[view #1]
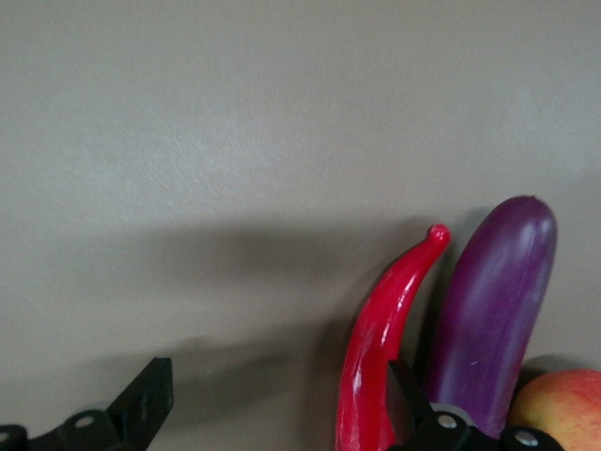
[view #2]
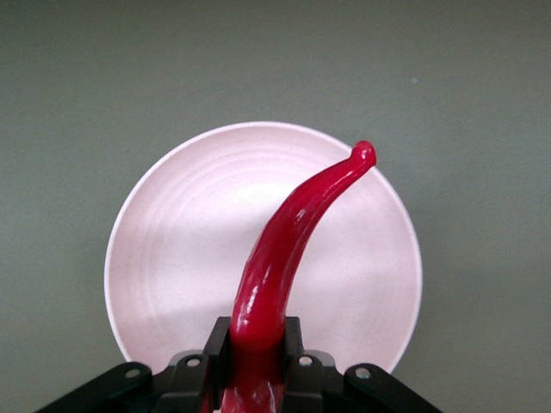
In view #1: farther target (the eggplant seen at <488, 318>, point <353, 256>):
Point <353, 256>.
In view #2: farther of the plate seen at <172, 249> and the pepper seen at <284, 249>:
The plate.
